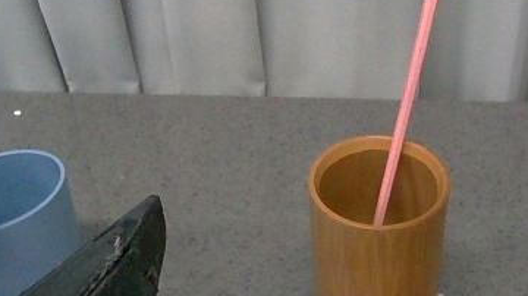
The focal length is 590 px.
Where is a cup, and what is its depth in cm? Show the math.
Location: (376, 271)
Edge pixels: (314, 254), (440, 254)
Size in pixels = 440 - 314 = 126 px
Actual size: about 7.3 cm
Depth = focal length * actual size / size in pixels = 590 * 7.3 / 126 = 34.2 cm
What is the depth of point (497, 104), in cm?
63.6
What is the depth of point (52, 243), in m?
0.37
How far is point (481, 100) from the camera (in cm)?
65.8
